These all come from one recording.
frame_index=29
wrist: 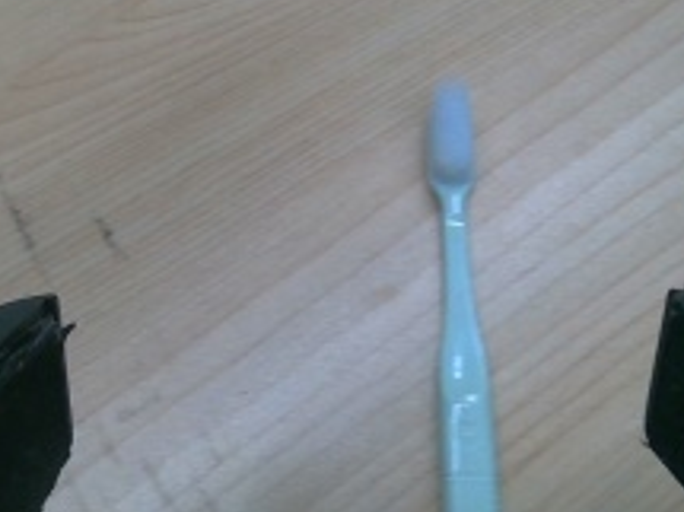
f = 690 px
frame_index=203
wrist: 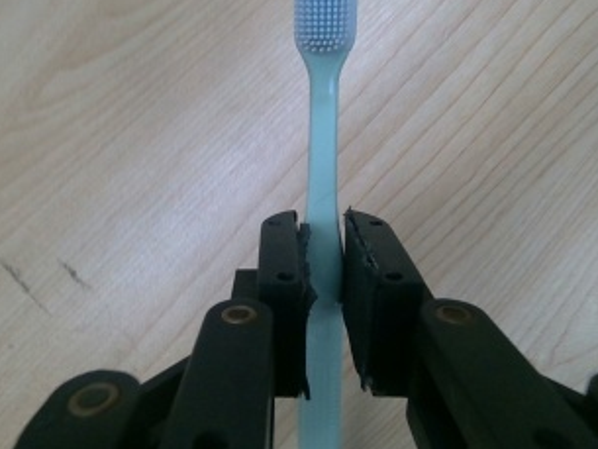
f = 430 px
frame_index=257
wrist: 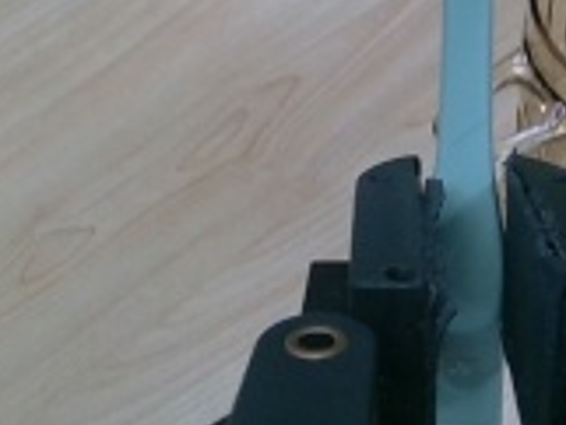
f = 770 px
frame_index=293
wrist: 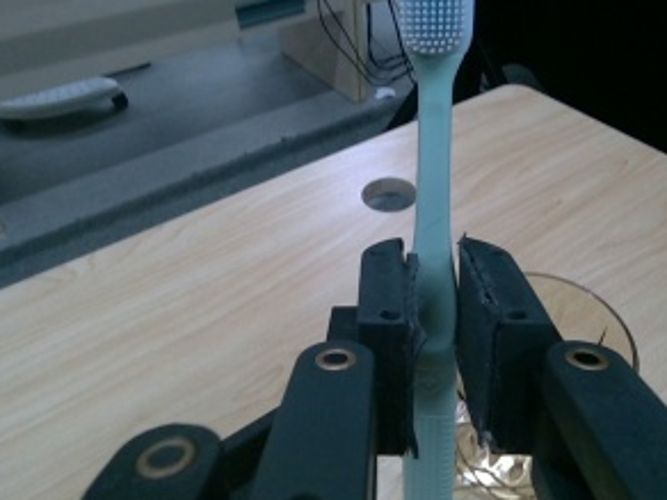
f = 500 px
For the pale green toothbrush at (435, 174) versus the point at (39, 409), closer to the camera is the pale green toothbrush at (435, 174).
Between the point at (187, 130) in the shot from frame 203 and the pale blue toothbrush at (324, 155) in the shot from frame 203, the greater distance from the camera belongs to the point at (187, 130) in the shot from frame 203.
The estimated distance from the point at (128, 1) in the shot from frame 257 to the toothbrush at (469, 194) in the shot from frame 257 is 288 mm.
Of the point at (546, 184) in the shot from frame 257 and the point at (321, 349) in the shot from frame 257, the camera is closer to the point at (321, 349) in the shot from frame 257.
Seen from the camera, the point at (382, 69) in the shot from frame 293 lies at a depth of 1792 mm.
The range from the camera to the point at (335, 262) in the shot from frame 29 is 187 mm.
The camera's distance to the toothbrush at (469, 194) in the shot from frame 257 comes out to 95 mm.
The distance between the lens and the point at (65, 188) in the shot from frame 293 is 1546 mm.
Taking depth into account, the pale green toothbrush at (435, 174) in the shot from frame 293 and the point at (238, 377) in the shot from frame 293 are 260 mm apart.
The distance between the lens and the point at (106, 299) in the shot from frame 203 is 182 mm.
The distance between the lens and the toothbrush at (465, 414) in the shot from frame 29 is 167 mm.
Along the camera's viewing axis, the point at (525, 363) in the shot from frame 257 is 88 mm out.
